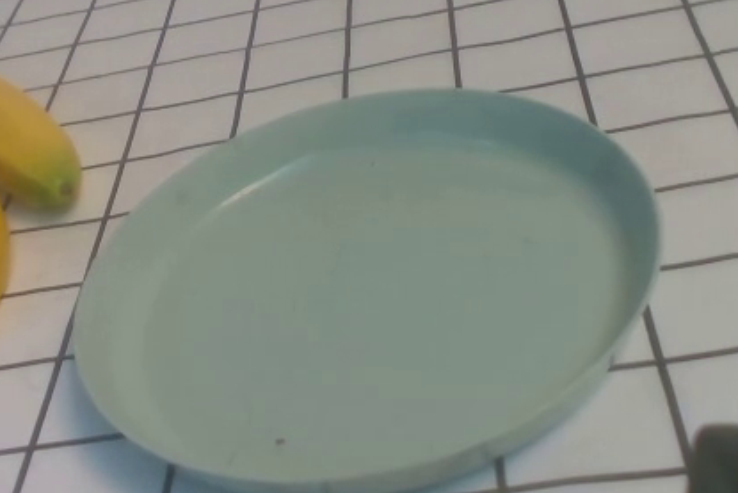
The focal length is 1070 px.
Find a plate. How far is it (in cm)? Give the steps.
Position in the image: (383, 285)
Opposite edges: (79, 370), (657, 225)
Size in the image = √((657 - 79)² + (370 - 225)²) = 596 px
Actual size ≈ 17.9 cm
Distance from the camera = focal length × actual size / size in the image = 1070 × 17.9 / 596 = 32.1 cm
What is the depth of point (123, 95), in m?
0.485
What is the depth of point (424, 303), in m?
0.333
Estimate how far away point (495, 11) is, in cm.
47.2
